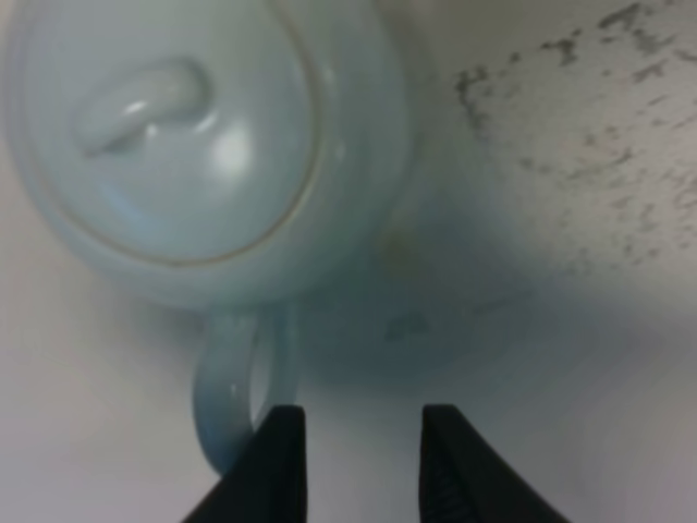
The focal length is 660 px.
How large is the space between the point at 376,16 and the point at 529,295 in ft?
0.26

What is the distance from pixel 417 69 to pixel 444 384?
80 millimetres

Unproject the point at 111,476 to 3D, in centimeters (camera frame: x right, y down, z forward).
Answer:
(-6.6, 6.1, 18.8)

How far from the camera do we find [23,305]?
0.594ft

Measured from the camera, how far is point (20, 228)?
0.18 metres

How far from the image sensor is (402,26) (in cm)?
16.0

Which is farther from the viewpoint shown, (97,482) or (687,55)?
(97,482)

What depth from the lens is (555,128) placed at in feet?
0.52

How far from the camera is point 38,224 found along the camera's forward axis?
175mm

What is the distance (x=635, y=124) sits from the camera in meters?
0.16

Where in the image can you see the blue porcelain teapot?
(196, 142)

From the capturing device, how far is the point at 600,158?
15.9 cm

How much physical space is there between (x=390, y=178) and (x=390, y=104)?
0.059 feet

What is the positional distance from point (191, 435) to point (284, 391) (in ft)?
0.09

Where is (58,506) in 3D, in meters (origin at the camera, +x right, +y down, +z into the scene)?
(-0.084, 0.071, 0.193)

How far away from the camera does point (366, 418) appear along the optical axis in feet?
0.58
